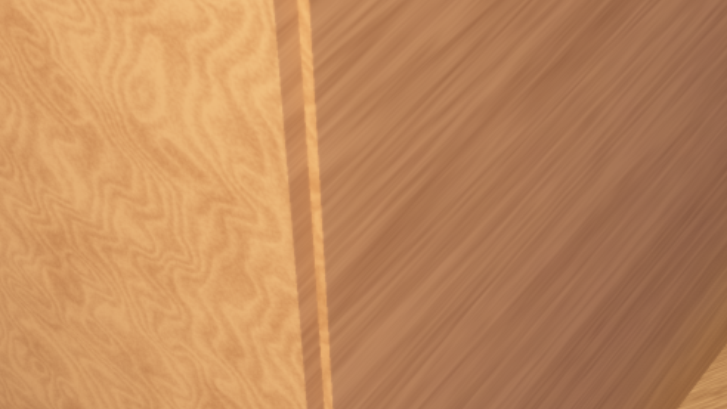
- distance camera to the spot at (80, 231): 0.505 meters
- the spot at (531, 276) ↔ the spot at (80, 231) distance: 0.176 meters
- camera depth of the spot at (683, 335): 0.871 meters
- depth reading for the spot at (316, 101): 0.378 meters
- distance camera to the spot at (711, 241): 0.812 meters
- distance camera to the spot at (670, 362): 0.877 meters
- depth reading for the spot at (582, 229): 0.613 meters
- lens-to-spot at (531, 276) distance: 0.588 meters
